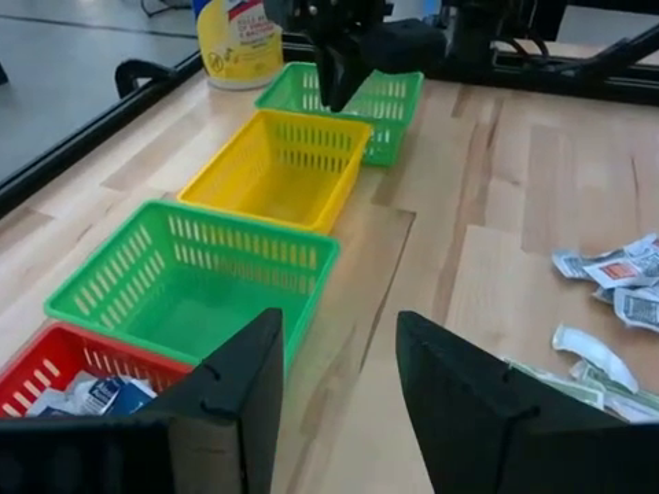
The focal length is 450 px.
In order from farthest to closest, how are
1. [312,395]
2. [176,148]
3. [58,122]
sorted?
[58,122] → [176,148] → [312,395]

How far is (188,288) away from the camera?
331 millimetres

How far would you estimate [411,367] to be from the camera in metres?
0.095

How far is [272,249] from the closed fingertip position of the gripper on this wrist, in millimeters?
202

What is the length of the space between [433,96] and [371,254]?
0.294 metres

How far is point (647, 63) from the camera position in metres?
0.567

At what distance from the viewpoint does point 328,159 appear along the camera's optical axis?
1.399 feet

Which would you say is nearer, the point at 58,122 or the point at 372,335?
the point at 372,335

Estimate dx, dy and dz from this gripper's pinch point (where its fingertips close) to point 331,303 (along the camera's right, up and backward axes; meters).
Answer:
(-0.003, -0.021, -0.215)

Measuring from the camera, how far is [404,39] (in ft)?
1.096

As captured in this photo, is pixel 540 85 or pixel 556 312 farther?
pixel 540 85

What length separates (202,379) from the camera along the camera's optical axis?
0.223 feet

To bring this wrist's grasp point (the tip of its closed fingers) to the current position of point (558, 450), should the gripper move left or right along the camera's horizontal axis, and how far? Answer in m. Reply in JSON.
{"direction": "right", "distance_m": 0.022}

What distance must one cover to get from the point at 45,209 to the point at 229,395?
0.431m

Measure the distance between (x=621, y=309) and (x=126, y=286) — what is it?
33.8 cm

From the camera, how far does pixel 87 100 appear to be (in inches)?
99.49

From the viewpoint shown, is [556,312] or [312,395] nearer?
[312,395]

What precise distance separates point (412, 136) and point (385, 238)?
0.170m

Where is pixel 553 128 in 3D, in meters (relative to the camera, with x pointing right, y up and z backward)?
(0.245, 0.130, -0.502)

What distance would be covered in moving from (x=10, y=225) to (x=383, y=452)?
1.237 ft

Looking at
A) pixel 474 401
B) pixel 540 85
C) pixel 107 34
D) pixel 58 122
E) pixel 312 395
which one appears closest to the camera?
pixel 474 401

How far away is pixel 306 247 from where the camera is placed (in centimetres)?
29.6

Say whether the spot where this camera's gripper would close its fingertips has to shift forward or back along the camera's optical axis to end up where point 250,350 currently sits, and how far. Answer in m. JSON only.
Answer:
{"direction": "back", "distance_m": 0.030}

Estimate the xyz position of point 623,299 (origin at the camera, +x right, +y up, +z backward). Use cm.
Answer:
(19.7, -3.6, -30.8)

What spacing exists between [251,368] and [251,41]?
550 millimetres

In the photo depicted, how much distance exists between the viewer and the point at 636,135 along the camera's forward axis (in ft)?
1.606

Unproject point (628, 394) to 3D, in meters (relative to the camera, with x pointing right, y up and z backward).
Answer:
(0.175, -0.087, -0.268)
